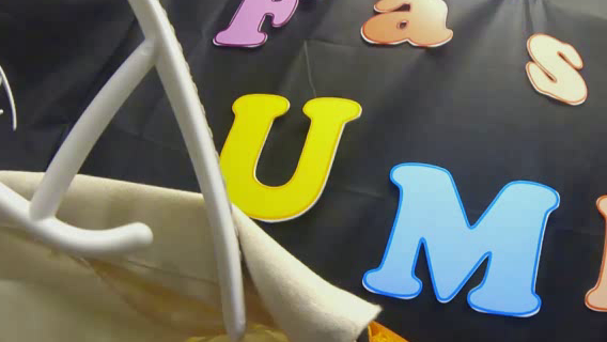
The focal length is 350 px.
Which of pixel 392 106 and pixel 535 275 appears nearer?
pixel 535 275

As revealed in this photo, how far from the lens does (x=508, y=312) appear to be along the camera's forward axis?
0.510 metres

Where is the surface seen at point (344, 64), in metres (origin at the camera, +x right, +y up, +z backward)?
(0.091, 0.285, -0.771)

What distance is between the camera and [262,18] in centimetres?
91.9

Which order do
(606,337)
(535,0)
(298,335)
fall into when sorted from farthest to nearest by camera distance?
(535,0) → (606,337) → (298,335)

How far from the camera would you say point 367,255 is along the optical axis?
597 mm

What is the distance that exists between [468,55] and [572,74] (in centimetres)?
30.0

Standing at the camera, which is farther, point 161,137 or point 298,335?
point 161,137

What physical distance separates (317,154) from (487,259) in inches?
15.97

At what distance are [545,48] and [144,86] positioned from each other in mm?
1122

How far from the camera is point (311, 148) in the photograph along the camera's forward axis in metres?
0.692

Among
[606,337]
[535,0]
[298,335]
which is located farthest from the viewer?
[535,0]

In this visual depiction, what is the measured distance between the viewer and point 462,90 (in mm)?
682

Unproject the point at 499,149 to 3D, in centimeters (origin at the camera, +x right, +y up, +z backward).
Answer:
(40.0, 5.3, -62.0)

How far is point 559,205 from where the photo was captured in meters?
0.556

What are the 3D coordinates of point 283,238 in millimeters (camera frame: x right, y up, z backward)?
(-39, -144, -634)

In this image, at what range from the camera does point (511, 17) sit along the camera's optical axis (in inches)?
29.13

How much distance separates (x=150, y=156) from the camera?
2.628 feet

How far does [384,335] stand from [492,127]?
0.659 m

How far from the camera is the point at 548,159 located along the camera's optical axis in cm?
59.3

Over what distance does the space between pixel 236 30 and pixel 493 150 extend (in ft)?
2.575

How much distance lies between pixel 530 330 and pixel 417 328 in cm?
23.6

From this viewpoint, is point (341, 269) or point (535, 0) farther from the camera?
point (535, 0)
